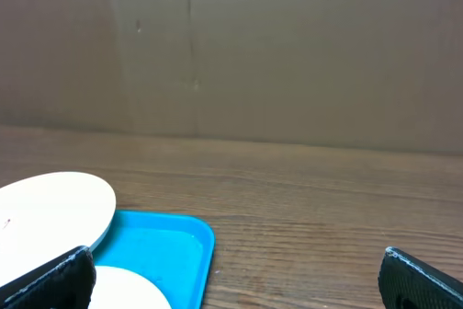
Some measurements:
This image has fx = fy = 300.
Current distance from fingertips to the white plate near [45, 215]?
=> approx 378 mm
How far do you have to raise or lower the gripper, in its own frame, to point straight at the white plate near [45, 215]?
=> 159 mm down
